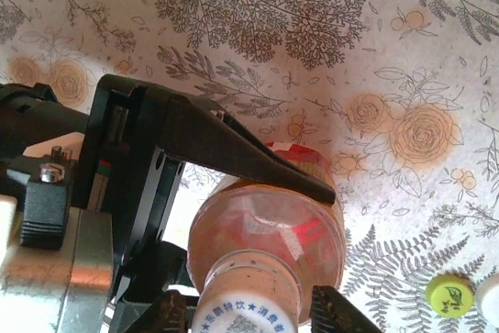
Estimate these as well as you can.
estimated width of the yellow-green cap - 3.2 centimetres
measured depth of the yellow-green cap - 25.8 centimetres
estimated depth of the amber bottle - 13.5 centimetres
